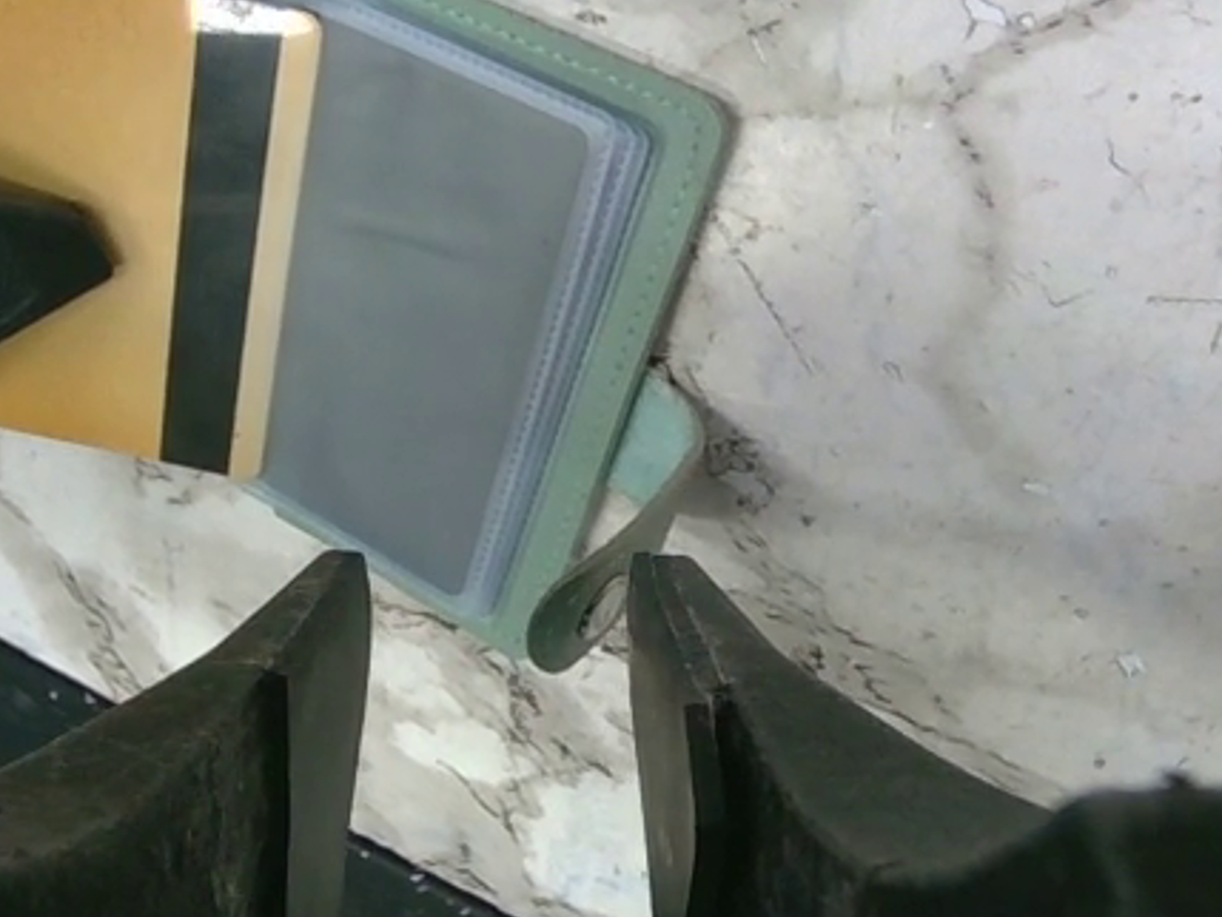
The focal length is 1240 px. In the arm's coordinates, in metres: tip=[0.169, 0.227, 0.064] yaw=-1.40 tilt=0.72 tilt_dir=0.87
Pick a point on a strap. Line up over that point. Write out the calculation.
Strap: pixel (653, 459)
Going straight down, the gripper lands at: (674, 441)
Gap right in the picture ≈ -0.004 m
Gap up in the picture ≈ -0.003 m
Picture right, in the arm's axes = (cos(yaw), sin(yaw)) = (cos(-1.40), sin(-1.40)) = (0.170, -0.985)
Picture up, in the arm's axes = (-sin(yaw), cos(yaw)) = (0.985, 0.170)
Move = gap right × picture right + gap up × picture up = -0.004 × (0.170, -0.985) + (-0.003) × (0.985, 0.170) = (-0.004, 0.003) m
Goal = tip + move = (0.169, 0.227) + (-0.004, 0.003) = (0.165, 0.230) m
Distance to move = √((-0.004)² + 0.003²) = 0.005 m
Lined up before moving (within 0.02 m)? 0.005 < 0.02, so yes
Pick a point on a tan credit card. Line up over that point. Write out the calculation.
Tan credit card: pixel (135, 72)
Going straight down, the gripper lands at: (674, 441)
Gap right in the picture ≈ -0.084 m
Gap up in the picture ≈ 0.054 m
Picture right, in the arm's axes = (cos(yaw), sin(yaw)) = (cos(-1.40), sin(-1.40)) = (0.170, -0.985)
Picture up, in the arm's axes = (-sin(yaw), cos(yaw)) = (0.985, 0.170)
Move = gap right × picture right + gap up × picture up = -0.084 × (0.170, -0.985) + 0.054 × (0.985, 0.170) = (0.039, 0.092) m
Goal = tip + move = (0.169, 0.227) + (0.039, 0.092) = (0.208, 0.319) m
Distance to move = √(0.039² + 0.092²) = 0.100 m
Lined up before moving (within 0.02 m)? 0.100 ≥ 0.02, so no
